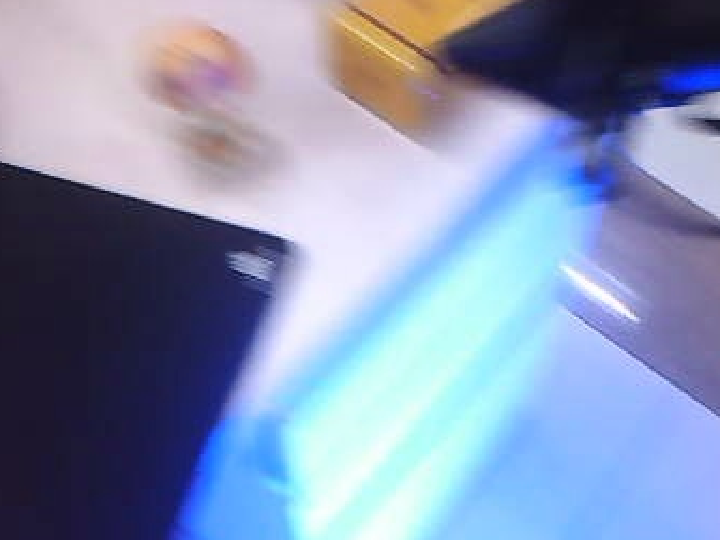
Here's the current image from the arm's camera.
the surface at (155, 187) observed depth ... 24.8 inches
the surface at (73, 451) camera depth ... 21.1 inches
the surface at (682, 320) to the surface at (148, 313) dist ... 40.4 inches
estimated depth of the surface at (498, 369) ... 40.2 inches
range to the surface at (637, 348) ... 54.6 inches
